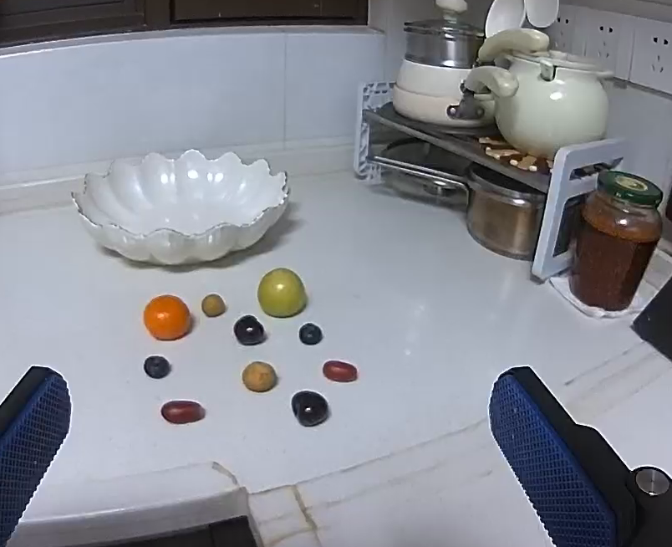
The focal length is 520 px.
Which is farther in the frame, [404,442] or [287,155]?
[287,155]

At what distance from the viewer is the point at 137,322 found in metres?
0.496

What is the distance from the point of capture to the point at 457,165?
34.29 inches

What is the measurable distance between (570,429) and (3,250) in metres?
0.703

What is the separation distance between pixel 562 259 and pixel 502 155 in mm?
150

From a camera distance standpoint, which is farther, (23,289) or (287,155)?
(287,155)

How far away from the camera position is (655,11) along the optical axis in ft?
1.680

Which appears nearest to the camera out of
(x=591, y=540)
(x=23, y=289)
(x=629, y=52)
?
(x=591, y=540)

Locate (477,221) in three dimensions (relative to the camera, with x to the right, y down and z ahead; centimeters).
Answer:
(19.5, -6.8, 68.5)

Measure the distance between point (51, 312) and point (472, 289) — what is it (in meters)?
0.475

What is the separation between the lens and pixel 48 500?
29.9cm

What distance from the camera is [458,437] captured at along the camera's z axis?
393 mm

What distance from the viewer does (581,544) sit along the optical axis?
2.96 inches

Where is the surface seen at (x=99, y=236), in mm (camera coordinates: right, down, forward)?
(-274, -39, 555)

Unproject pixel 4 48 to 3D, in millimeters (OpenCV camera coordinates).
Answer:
(-507, -337, 616)

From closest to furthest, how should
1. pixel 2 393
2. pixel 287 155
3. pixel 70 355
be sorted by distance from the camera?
pixel 2 393 < pixel 70 355 < pixel 287 155

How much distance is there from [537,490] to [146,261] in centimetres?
56.3

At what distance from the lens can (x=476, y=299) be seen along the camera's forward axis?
0.574m

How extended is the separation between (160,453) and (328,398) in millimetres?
146

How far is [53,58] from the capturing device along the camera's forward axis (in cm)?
62.5

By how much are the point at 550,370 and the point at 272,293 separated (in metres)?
0.287

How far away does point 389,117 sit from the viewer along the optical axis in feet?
2.514

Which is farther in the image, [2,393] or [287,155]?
[287,155]
